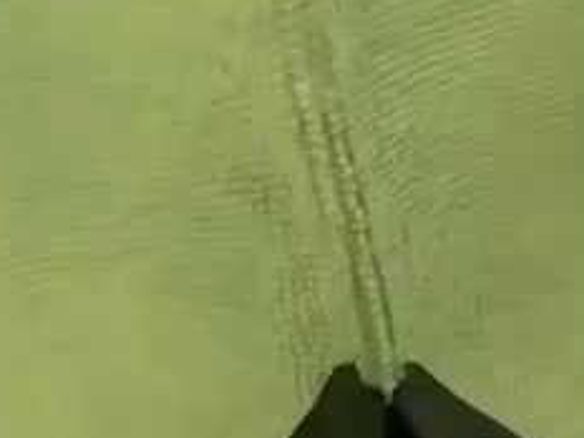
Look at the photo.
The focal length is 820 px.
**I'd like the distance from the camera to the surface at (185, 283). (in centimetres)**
13.7 cm

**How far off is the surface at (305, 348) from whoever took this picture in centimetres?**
14.0 cm

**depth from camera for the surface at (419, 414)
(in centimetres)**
8.6 cm

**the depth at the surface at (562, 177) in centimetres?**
14.3 cm

